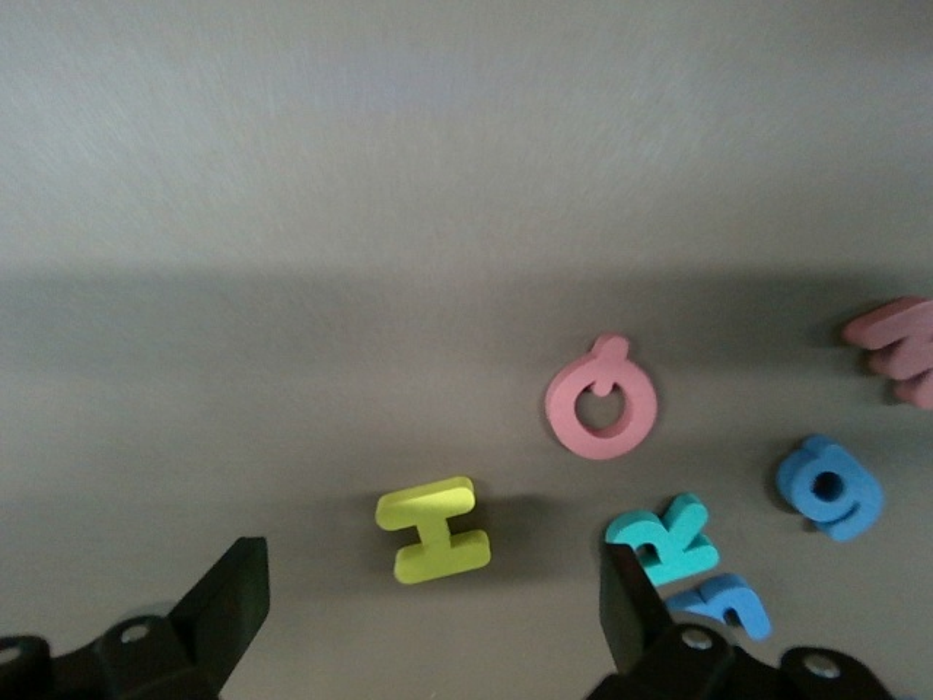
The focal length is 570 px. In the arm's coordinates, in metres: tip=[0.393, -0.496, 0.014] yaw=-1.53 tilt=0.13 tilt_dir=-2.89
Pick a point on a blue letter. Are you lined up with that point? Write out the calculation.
Blue letter: at (830, 486)
Going straight down, the gripper lands at: (437, 542)
Gap right in the image ≈ 0.129 m
Gap up in the image ≈ 0.012 m
Image right, in the arm's axes = (cos(yaw), sin(yaw)) = (cos(-1.53), sin(-1.53)) = (0.041, -0.999)
Image up, in the arm's axes = (-sin(yaw), cos(yaw)) = (0.999, 0.041)
Move = gap right × image right + gap up × image up = 0.129 × (0.041, -0.999) + 0.012 × (0.999, 0.041) = (0.017, -0.128) m
Goal = tip + move = (0.393, -0.496) + (0.017, -0.128) = (0.410, -0.624) m
Length of the move = √(0.017² + (-0.128)²) = 0.129 m
Lined up (within 0.02 m)? 0.129 ≥ 0.02, so no
